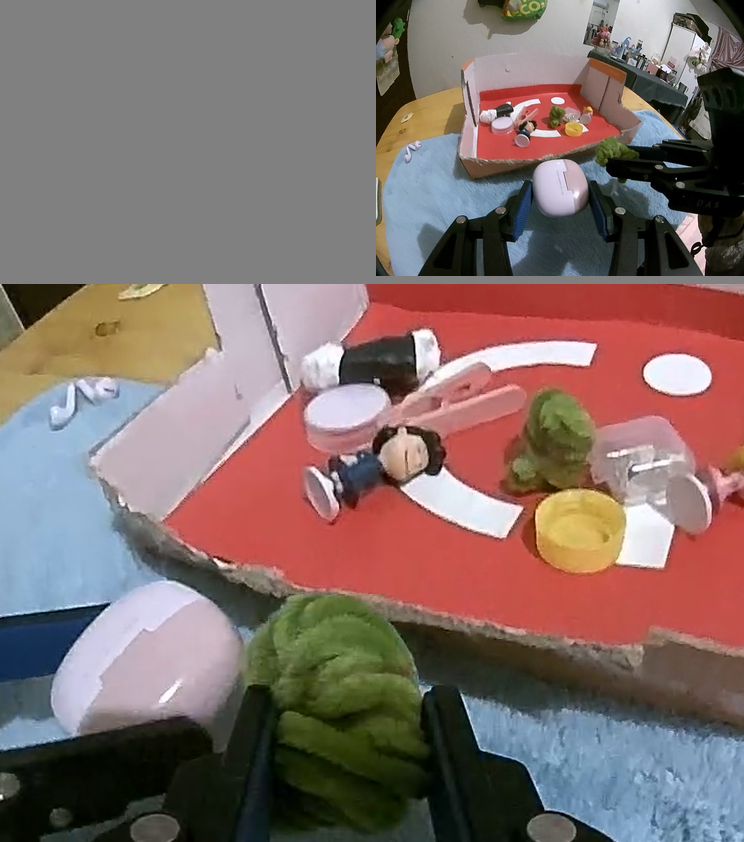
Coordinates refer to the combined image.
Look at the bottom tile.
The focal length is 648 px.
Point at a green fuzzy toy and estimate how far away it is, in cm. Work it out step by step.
Position in the image: (342, 711)
Endpoints: (274, 731), (419, 691)
Span in pixels = √((419 − 274)² + (731 − 691)²) = 150 px
Real span ≈ 2.6 cm
Depth = focal length × real span ÷ span in pixels = 648 × 2.6 ÷ 150 = 11.2 cm
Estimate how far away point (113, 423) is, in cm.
35.9
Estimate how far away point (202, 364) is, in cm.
27.5
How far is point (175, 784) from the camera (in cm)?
8.9
